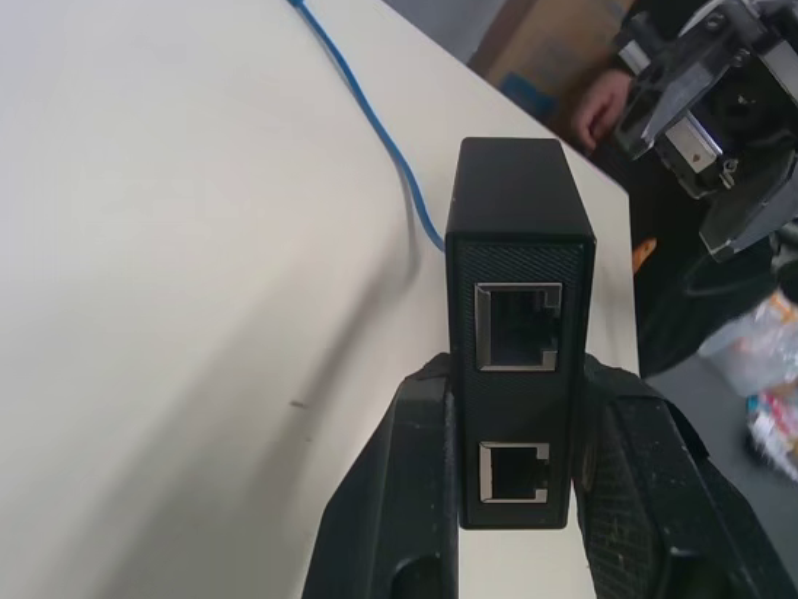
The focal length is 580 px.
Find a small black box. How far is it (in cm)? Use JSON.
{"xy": [517, 353], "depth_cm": 8.1}
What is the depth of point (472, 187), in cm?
8.9
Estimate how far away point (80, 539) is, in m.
0.152
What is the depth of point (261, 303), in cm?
23.9
